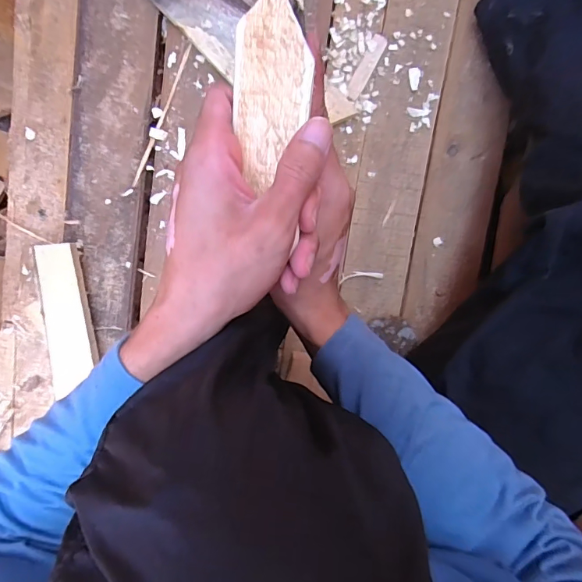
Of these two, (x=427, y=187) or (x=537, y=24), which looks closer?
(x=537, y=24)

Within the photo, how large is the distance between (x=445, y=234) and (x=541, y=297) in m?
0.205

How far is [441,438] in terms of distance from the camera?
0.988 feet

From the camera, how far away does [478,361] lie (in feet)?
1.390

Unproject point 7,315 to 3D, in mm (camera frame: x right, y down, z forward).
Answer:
(-369, 32, 568)

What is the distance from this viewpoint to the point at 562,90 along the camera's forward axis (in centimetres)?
40.9

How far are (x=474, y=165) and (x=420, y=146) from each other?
0.254 ft

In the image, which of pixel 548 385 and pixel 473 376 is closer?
pixel 548 385

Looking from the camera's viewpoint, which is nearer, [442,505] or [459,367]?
[442,505]

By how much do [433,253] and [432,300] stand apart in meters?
0.063

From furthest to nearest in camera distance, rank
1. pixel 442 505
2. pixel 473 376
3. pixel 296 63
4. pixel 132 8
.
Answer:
pixel 132 8
pixel 473 376
pixel 442 505
pixel 296 63

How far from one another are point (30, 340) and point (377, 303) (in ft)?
1.506

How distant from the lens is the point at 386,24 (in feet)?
1.745

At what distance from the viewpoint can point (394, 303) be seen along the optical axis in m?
0.571

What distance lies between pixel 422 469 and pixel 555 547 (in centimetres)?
9.3

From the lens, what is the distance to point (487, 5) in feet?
1.635

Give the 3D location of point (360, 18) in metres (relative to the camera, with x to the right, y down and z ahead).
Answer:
(0.084, -0.332, 0.531)

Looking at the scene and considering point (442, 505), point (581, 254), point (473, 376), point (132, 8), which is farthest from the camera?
point (132, 8)

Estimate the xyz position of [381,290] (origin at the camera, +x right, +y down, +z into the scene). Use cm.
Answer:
(11.9, -0.1, 57.2)

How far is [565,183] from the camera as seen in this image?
1.354 feet

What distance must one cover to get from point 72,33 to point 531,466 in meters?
0.681

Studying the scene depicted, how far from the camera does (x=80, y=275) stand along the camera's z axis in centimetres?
52.9

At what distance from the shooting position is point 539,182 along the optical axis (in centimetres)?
43.2
